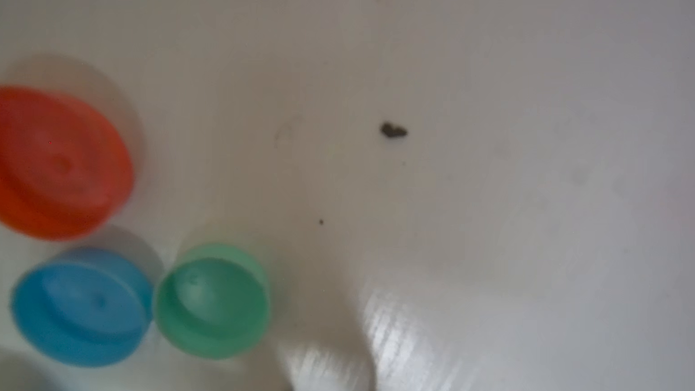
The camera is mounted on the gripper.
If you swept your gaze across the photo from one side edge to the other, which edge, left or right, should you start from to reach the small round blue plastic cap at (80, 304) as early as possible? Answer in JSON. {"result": "left"}
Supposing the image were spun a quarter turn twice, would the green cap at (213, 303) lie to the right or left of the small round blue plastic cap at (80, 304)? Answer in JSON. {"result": "left"}
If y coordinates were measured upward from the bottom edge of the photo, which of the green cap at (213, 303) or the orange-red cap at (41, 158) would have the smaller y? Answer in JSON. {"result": "the green cap"}
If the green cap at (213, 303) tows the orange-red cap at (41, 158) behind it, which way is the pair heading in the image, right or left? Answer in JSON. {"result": "right"}
